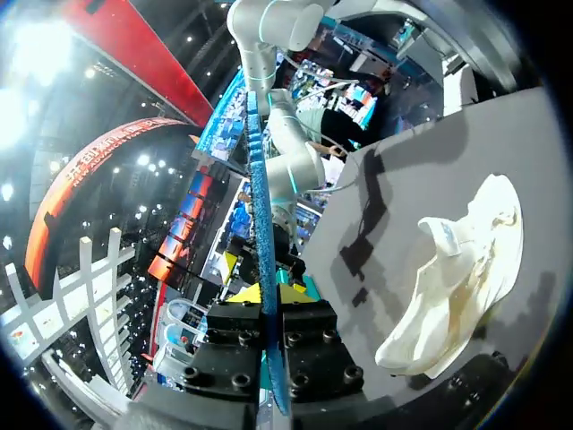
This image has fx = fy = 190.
<question>how far apart the point at (175, 328) and the thin sheet @ (260, 206)
Use m. Answer in JSON.</question>
<answer>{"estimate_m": 6.49}</answer>
<question>what is distance of the point at (171, 170) to the camera
Use m. Answer in JSON.</question>
<answer>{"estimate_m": 5.34}</answer>
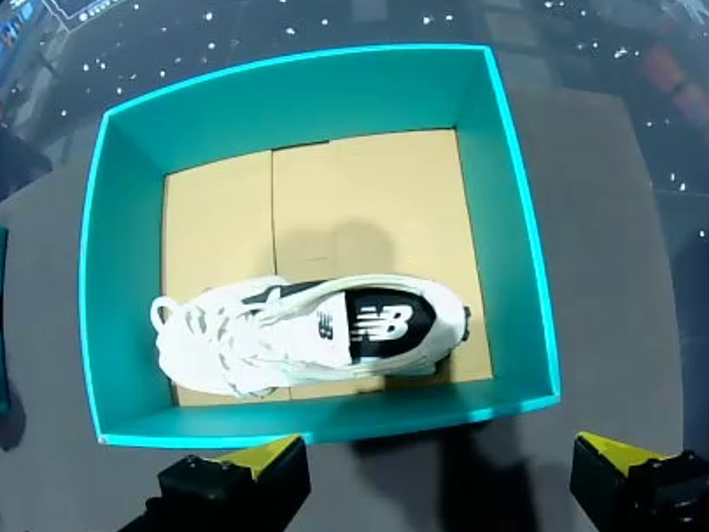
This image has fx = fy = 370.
<question>how far apart the point at (596, 275) and the white shoe @ (310, 335)
Use m. Answer in JSON.</question>
<answer>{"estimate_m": 0.33}</answer>
<question>what is distance of the point at (604, 286) to the camera
Use m. Answer in JSON.</question>
<answer>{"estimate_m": 0.37}</answer>
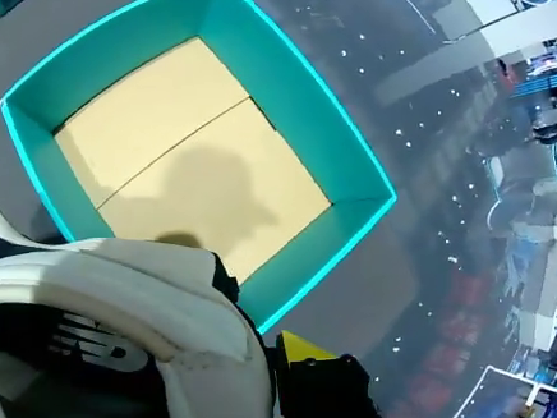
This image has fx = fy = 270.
<question>how far apart the box @ (286, 83) and the point at (68, 183)
Use m. Answer in JSON.</question>
<answer>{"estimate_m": 0.29}</answer>
<question>what is distance of the point at (77, 69) to the camera
Use m. Answer in JSON.</question>
<answer>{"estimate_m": 0.23}</answer>
